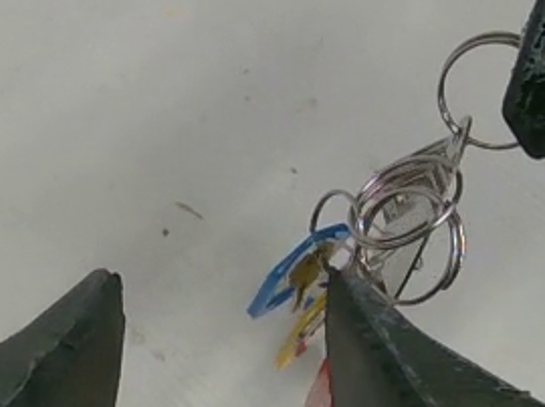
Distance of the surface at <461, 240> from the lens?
40 centimeters
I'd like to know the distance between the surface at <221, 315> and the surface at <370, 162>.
11 centimeters
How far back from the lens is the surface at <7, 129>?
40 centimeters
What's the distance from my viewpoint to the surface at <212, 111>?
41 centimeters
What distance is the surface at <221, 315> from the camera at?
37 centimeters
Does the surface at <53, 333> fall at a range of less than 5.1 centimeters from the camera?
no
